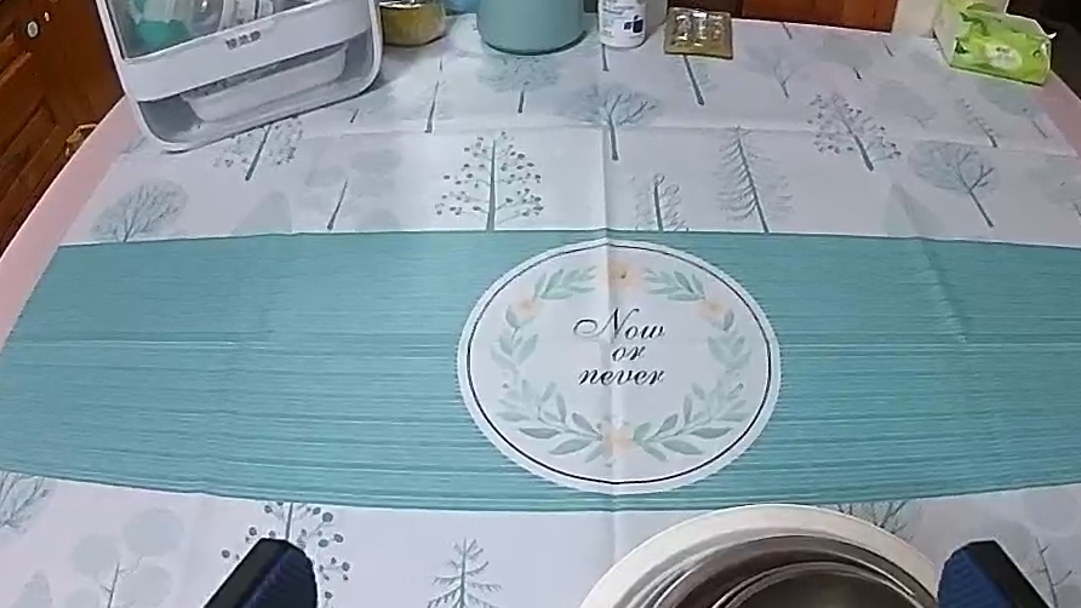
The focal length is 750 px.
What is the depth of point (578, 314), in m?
0.49
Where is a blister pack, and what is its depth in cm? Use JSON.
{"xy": [699, 32], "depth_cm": 76.3}
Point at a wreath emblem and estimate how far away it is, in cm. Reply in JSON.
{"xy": [621, 363], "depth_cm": 46.4}
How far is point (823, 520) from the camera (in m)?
0.38
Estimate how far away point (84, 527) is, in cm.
36.1
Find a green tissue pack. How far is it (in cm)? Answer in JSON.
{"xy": [994, 38], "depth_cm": 74.6}
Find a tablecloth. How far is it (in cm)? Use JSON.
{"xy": [259, 350], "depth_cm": 45.8}
